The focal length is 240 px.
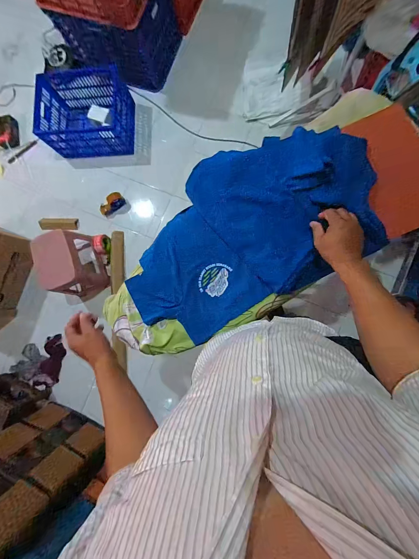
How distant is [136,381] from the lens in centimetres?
129.3

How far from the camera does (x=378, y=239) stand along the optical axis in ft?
1.860

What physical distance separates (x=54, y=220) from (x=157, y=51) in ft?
3.670

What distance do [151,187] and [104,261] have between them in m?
0.508

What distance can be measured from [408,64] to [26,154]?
1.891 metres

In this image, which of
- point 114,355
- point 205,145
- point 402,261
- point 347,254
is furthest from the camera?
point 205,145

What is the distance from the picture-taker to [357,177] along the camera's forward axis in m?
0.547

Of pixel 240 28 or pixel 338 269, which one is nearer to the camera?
pixel 338 269

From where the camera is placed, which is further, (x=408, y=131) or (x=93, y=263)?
(x=93, y=263)

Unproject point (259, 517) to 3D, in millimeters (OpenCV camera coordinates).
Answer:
(35, 170, 172)

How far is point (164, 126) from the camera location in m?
1.361

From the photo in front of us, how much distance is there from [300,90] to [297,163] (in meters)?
0.938

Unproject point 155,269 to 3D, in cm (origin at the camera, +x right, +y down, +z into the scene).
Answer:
(-14.7, -2.8, 66.0)

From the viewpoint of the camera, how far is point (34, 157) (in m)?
1.477

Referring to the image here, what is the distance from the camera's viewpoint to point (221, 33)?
1.263m

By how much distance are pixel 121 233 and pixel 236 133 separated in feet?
2.906

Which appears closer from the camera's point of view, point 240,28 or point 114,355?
point 114,355

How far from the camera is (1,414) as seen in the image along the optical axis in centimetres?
116.7

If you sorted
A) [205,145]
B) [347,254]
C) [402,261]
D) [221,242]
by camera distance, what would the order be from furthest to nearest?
[205,145] → [402,261] → [221,242] → [347,254]

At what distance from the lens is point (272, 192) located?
0.604 m

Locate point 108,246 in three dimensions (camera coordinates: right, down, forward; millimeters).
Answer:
(-585, -190, 1387)

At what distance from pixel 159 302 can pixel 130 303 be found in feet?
0.251

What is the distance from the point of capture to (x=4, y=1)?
1455mm
